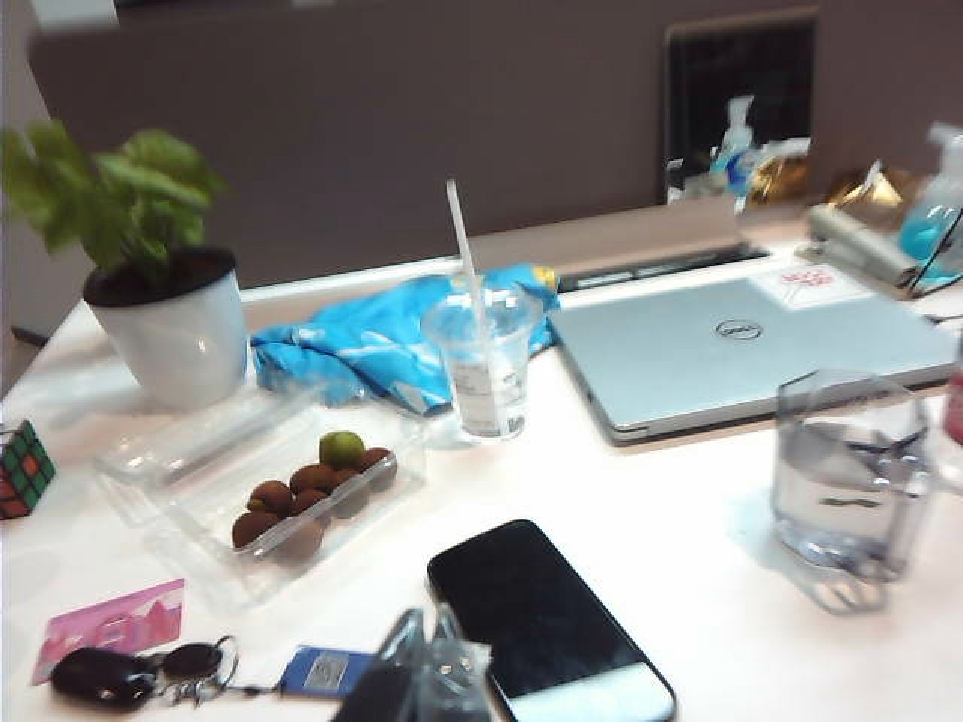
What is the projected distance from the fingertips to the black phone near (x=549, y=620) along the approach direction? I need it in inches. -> For the fingertips to be even with the black phone near (x=549, y=620), the arm must advance 8.3 in.
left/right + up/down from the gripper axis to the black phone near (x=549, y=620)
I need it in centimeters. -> To line the gripper up with the black phone near (x=549, y=620) in its own frame, it should move 3.9 cm right and 24.5 cm down.
